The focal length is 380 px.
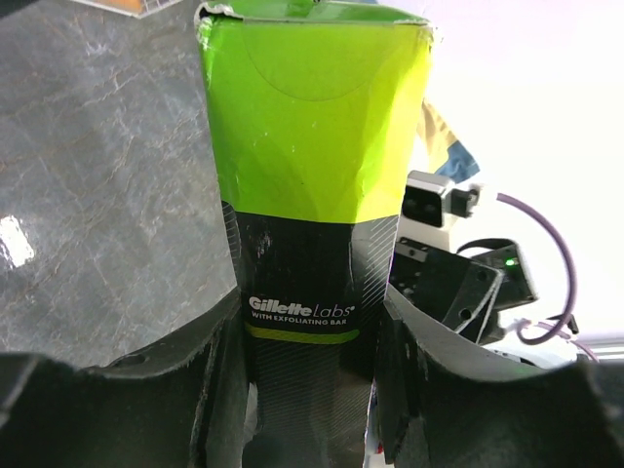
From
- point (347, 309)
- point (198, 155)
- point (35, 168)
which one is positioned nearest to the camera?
point (347, 309)

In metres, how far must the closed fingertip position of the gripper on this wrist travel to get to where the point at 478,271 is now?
0.192

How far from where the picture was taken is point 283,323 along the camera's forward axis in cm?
10.8

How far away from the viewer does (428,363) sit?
0.068m

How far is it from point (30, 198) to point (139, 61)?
0.624ft

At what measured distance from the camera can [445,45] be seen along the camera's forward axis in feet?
2.349

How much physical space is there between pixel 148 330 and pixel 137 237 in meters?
0.079

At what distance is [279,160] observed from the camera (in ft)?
0.281

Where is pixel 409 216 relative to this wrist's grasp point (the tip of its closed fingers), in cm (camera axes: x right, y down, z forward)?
(8.5, -3.5, 19.6)

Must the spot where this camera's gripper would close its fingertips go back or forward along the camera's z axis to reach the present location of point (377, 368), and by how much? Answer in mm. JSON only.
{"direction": "back", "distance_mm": 29}

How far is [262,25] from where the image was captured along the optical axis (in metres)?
0.074

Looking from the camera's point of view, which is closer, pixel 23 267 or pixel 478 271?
pixel 23 267

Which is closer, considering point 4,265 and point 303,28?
point 303,28

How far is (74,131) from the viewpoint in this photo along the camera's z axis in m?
0.284

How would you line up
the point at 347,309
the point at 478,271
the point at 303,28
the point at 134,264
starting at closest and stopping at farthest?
the point at 303,28, the point at 347,309, the point at 478,271, the point at 134,264

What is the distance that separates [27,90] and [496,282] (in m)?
0.360

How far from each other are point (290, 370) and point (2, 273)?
0.205m

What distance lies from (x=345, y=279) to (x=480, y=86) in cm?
75.9

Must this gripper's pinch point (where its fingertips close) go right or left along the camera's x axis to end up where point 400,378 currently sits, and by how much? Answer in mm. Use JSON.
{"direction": "right", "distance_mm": 21}

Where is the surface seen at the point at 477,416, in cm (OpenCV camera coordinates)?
(2.2, 2.5, 5.1)

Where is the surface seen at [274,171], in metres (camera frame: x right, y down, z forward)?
(-0.010, -0.015, 0.087)

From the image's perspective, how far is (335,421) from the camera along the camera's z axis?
5.23 inches

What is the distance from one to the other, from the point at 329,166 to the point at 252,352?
6.3cm

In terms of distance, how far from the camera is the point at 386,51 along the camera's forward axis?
7.7 cm

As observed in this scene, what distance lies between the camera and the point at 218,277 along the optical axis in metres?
0.433

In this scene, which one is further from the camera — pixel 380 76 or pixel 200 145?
pixel 200 145

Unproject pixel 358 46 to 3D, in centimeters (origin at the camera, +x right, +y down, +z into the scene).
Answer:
(0.8, -3.8, 7.6)
